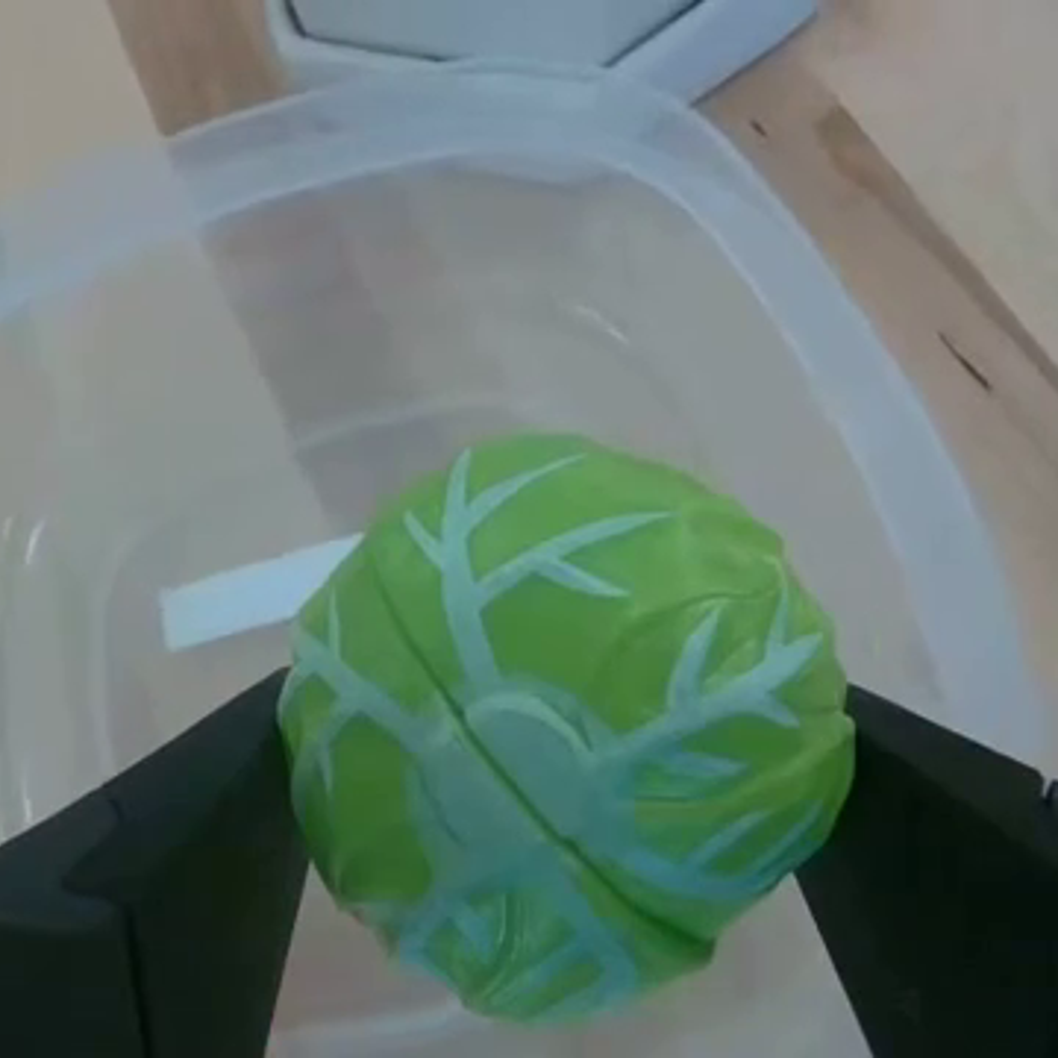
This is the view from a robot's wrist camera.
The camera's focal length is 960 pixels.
For the ball, is its width over 0.02 m? Yes
Estimate depth: the green toy cabbage. Measure in m. Roughly is fine. Digits only. 0.07
Camera distance of the ball? Measure in m. Roughly is fine. Digits only. 0.08
